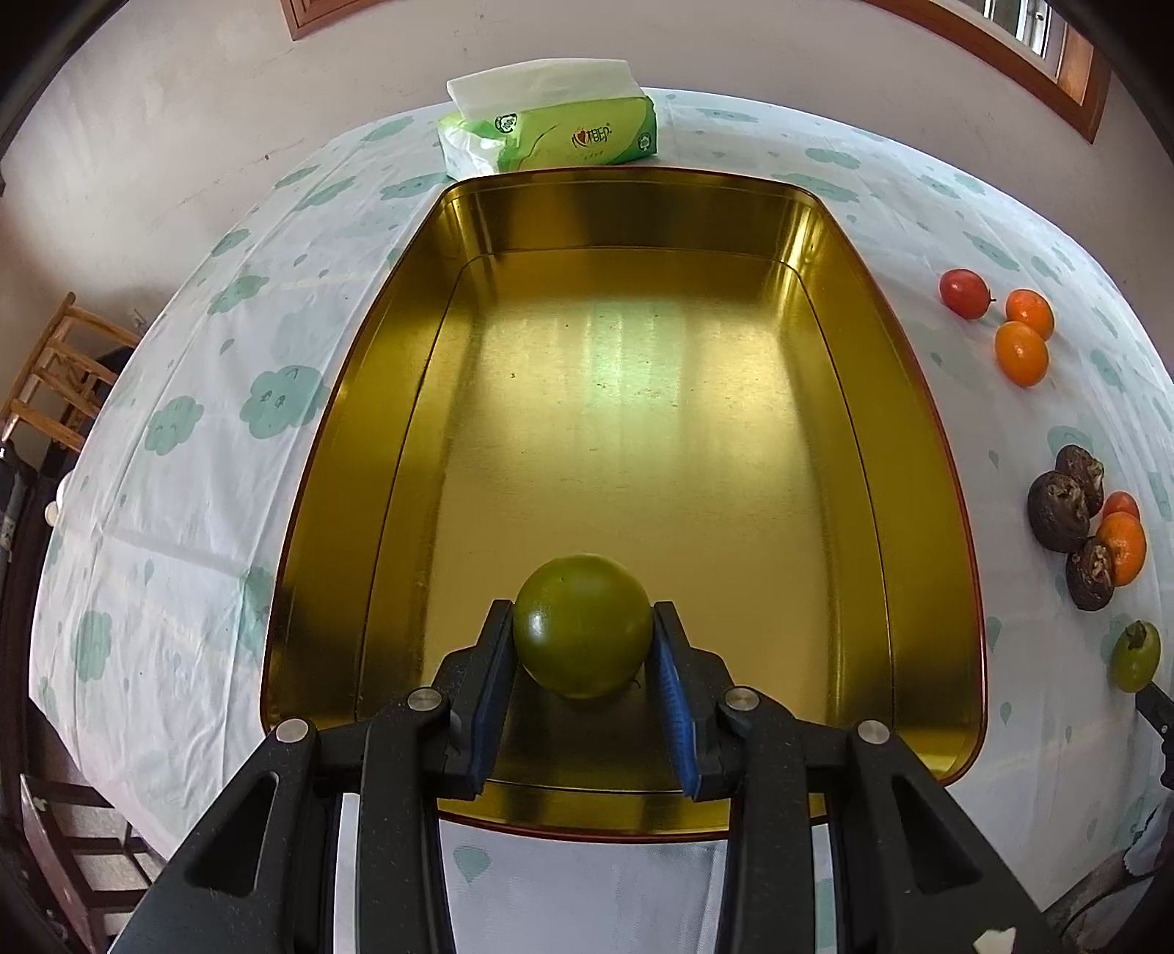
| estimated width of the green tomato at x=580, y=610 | 3.4 centimetres |
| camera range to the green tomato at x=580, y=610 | 10.3 centimetres |
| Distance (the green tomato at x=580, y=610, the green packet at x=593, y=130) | 28.9 centimetres |
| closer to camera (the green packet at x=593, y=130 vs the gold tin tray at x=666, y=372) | the gold tin tray |
